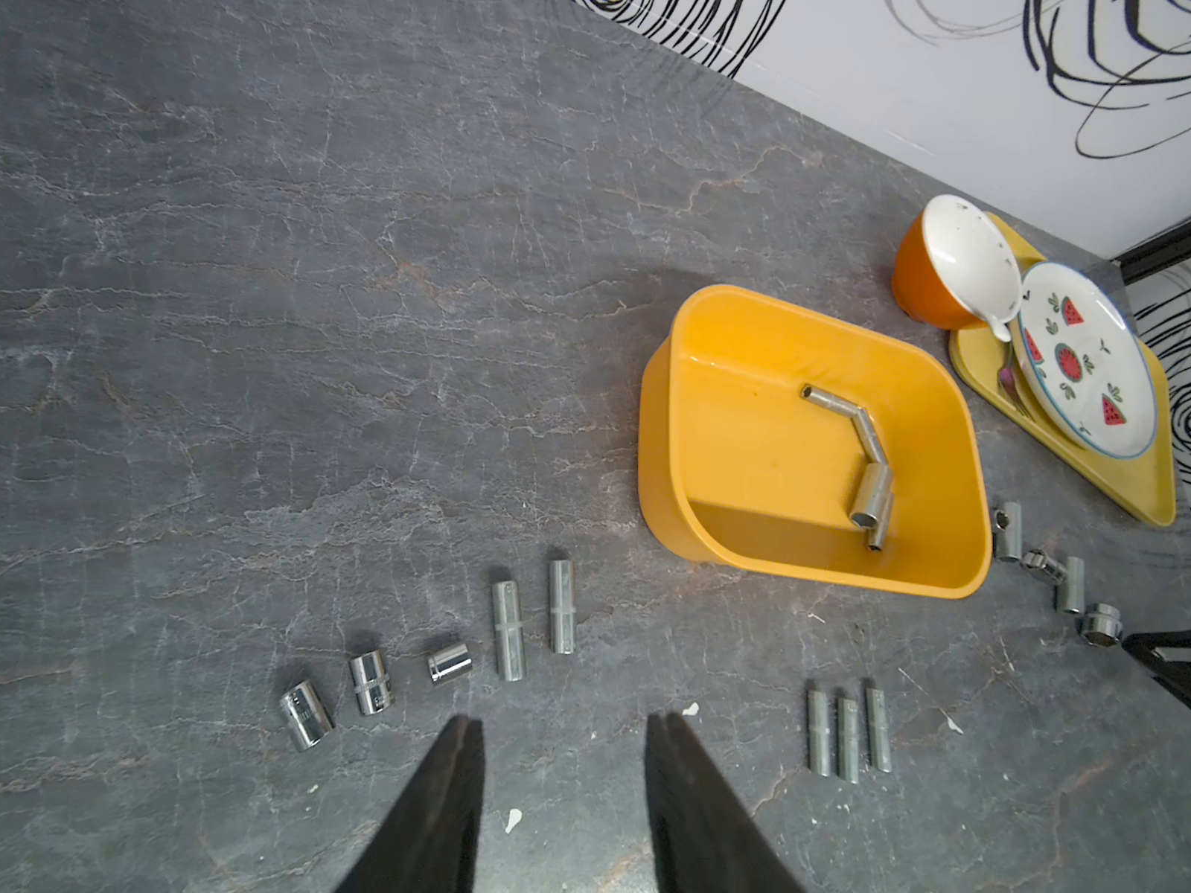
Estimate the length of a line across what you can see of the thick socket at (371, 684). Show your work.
Actual span ≈ 2.7 cm
Edge pixels: (362, 654), (379, 711)
Apparent span = √((379 − 362)² + (711 − 654)²) = 59 px
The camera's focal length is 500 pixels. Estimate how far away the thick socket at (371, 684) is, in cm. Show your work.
Depth = focal length × actual span / apparent span = 500 × 2.7 / 59 = 22.9 cm
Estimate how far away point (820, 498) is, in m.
0.375
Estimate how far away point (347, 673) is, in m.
0.249
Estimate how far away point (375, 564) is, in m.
0.266
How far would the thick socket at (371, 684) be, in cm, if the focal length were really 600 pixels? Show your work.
Depth = focal length × actual span / apparent span = 600 × 2.7 / 59 = 27.5 cm
